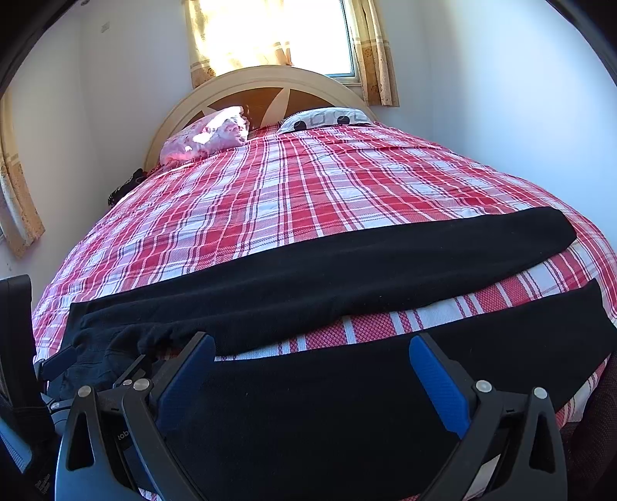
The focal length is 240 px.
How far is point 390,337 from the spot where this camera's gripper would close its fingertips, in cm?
8.6

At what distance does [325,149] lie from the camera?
797mm

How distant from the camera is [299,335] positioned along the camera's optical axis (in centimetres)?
20.1

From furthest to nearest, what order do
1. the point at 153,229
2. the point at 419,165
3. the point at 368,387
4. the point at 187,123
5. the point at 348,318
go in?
the point at 187,123
the point at 419,165
the point at 153,229
the point at 348,318
the point at 368,387

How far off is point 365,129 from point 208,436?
4.536ft

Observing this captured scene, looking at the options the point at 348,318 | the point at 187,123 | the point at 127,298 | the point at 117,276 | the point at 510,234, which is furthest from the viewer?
the point at 187,123

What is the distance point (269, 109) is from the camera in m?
1.46

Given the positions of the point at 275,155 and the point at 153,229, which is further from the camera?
the point at 275,155

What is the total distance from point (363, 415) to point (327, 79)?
1.93 meters

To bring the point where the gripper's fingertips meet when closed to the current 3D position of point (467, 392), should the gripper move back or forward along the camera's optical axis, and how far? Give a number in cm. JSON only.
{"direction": "back", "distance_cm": 6.8}

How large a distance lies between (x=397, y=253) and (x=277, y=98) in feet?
5.64

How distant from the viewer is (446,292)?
19.8 centimetres

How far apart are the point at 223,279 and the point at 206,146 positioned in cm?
113.7

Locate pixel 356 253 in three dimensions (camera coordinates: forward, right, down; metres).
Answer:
(0.262, 0.051, -0.013)

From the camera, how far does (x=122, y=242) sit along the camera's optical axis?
465 millimetres

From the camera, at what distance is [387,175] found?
0.54 metres

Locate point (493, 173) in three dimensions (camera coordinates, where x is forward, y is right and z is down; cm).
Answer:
(51.3, 54.9, -27.6)

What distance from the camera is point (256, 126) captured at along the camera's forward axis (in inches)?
60.17

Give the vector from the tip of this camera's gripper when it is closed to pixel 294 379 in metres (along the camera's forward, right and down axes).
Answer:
(0.041, -0.014, 0.053)

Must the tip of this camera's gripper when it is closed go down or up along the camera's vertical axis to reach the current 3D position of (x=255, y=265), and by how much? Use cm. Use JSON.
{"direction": "up", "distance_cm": 3.6}

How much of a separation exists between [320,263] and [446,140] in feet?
6.94

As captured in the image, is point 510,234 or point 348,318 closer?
point 348,318

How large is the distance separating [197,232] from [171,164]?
103.7 centimetres

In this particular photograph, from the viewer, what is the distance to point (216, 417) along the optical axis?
15.2cm

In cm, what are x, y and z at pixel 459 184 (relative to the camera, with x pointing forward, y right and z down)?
(46.0, 35.4, -19.3)

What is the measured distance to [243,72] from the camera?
1.23 meters
